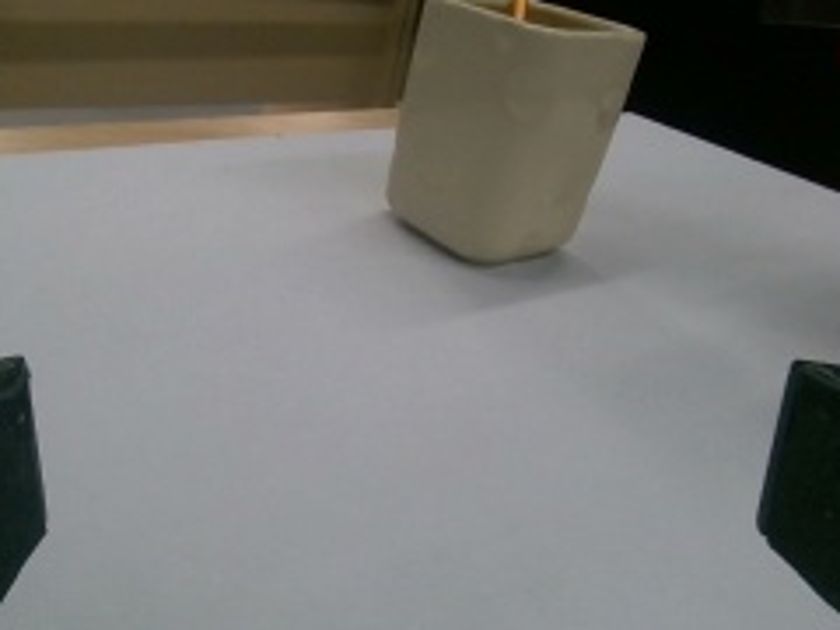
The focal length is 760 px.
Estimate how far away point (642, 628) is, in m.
0.198
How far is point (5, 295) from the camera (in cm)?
27.9
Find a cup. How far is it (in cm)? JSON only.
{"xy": [519, 82], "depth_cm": 31.4}
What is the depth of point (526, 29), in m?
0.305
